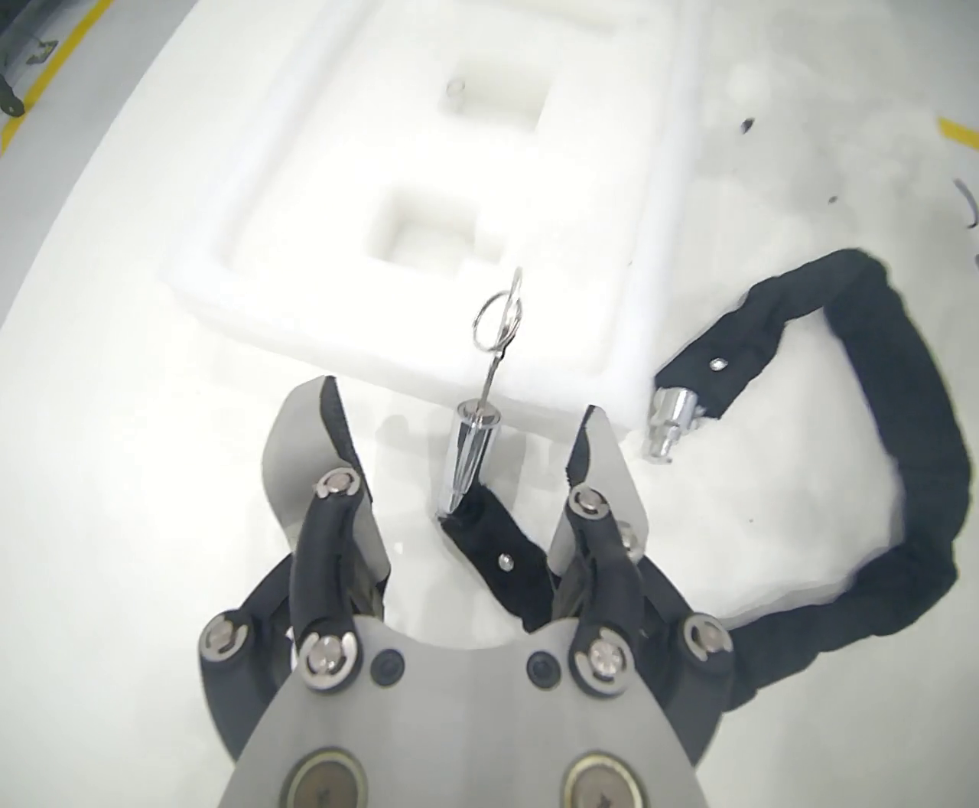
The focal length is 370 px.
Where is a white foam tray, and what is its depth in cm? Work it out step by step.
Pixel: (375, 200)
Edge pixels: (239, 145), (677, 226)
Apparent size = sqrt((677 - 239)^2 + (226 - 145)^2) = 445 px
Real size: about 20.2 cm
Distance = focal length * real size / apparent size = 370 * 20.2 / 445 = 16.8 cm
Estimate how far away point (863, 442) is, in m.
0.18
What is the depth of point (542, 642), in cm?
6.1
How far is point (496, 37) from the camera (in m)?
0.19
